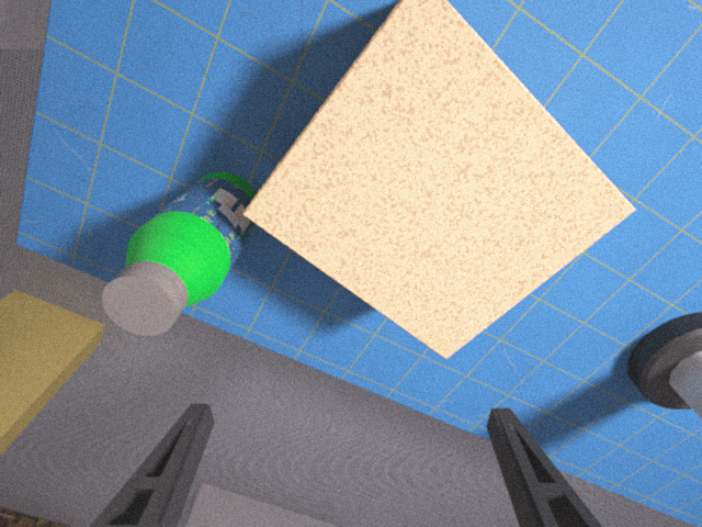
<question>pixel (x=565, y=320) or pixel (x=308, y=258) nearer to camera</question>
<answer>It's pixel (x=308, y=258).</answer>
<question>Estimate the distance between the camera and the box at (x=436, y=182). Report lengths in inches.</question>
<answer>Its depth is about 6.9 inches.</answer>
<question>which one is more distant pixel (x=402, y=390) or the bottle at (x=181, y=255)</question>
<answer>Farther: pixel (x=402, y=390)</answer>
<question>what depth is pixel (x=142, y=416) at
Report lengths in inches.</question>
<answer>Roughly 68.6 inches.</answer>
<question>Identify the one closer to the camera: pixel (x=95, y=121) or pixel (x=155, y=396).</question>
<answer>Pixel (x=95, y=121) is nearer the lens.</answer>
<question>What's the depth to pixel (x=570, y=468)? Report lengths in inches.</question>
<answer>Depth: 15.7 inches.</answer>
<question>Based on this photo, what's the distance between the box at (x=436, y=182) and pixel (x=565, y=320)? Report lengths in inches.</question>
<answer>My estimate is 8.1 inches.</answer>
